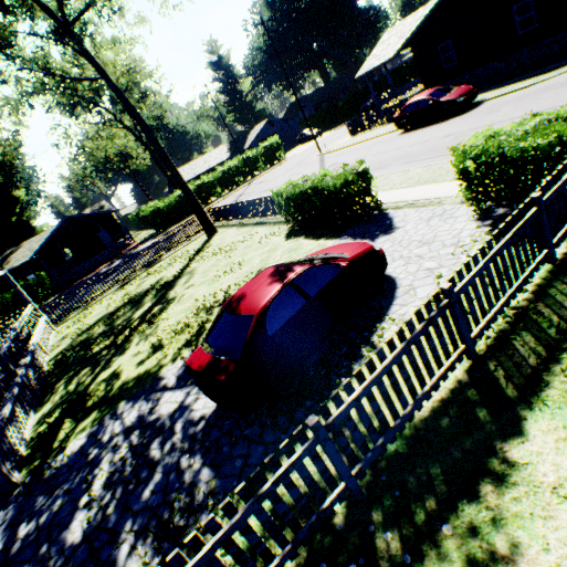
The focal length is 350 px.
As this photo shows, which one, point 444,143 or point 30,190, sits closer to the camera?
point 444,143

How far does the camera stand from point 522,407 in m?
4.33

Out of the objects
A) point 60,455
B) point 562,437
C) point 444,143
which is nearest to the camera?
point 562,437

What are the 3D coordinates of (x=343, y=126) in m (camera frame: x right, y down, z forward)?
(7.94, -21.17, 46.59)

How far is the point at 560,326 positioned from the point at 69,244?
52.3 meters

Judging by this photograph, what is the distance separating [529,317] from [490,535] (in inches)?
125

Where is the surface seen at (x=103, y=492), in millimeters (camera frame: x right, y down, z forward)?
(-3282, 3769, 6546)

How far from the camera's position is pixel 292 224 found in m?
16.2

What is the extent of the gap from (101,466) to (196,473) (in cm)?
271

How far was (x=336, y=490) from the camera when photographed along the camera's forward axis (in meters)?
4.21

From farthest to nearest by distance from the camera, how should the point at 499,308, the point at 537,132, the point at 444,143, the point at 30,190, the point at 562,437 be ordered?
the point at 30,190, the point at 444,143, the point at 537,132, the point at 499,308, the point at 562,437

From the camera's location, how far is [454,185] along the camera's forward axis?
1083 cm

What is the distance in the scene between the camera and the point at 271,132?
183 ft

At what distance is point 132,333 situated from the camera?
13.6 metres

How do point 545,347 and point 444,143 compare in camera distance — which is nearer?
point 545,347

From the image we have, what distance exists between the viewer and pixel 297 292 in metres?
6.60

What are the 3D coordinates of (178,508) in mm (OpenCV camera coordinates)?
(-1578, 3349, 5428)

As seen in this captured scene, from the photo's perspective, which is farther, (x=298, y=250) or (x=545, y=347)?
(x=298, y=250)

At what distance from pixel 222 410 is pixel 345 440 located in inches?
133

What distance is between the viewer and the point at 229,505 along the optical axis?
3.52 meters

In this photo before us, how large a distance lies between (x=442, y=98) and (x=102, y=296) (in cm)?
2424

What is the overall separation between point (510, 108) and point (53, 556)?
20.7m

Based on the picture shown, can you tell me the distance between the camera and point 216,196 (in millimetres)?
43172
